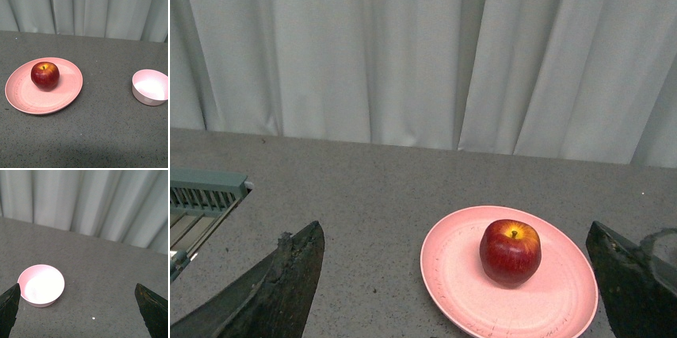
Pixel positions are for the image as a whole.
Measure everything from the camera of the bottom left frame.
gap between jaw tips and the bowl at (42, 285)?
That's about 32.1 centimeters.
